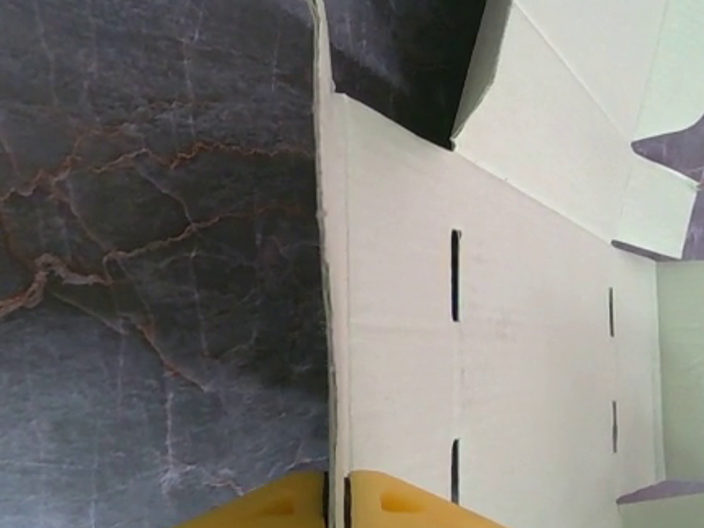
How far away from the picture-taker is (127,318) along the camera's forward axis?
123 millimetres

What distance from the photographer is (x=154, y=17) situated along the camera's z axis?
0.116 metres

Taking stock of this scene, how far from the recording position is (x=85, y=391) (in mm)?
119

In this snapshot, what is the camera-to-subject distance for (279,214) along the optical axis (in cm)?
14.4

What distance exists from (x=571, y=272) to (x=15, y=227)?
6.78 inches

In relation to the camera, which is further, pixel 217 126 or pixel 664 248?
pixel 664 248

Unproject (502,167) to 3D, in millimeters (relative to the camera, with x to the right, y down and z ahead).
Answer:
(42, -27, 180)

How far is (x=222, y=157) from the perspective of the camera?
13.1 cm

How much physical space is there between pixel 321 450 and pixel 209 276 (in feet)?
0.202

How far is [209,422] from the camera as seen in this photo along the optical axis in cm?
14.1

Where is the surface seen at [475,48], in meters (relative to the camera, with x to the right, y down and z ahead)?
(0.034, -0.060, 0.180)

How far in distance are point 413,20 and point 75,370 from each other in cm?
11.5

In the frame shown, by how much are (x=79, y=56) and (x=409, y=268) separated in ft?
0.244

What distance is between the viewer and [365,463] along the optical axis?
117 mm

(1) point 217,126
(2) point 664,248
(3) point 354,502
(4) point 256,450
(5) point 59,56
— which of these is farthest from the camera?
(2) point 664,248

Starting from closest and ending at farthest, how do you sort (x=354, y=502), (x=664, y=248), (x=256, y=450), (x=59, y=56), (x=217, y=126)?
(x=354, y=502) < (x=59, y=56) < (x=217, y=126) < (x=256, y=450) < (x=664, y=248)

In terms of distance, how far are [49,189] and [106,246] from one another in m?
0.015

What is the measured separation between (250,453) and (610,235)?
169mm

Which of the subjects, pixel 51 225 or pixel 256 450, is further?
pixel 256 450

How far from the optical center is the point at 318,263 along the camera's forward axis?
15.6 cm

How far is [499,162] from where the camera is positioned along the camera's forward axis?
0.179 metres

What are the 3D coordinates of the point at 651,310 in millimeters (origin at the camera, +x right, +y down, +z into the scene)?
(135, 21, 293)
